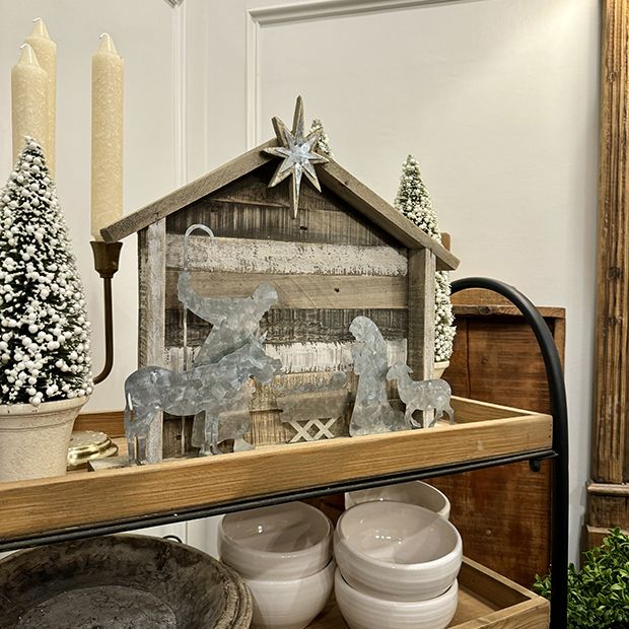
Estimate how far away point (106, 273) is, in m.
0.81
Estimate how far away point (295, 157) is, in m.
0.71
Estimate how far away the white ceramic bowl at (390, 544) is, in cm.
82.6
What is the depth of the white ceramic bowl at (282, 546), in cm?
84.9
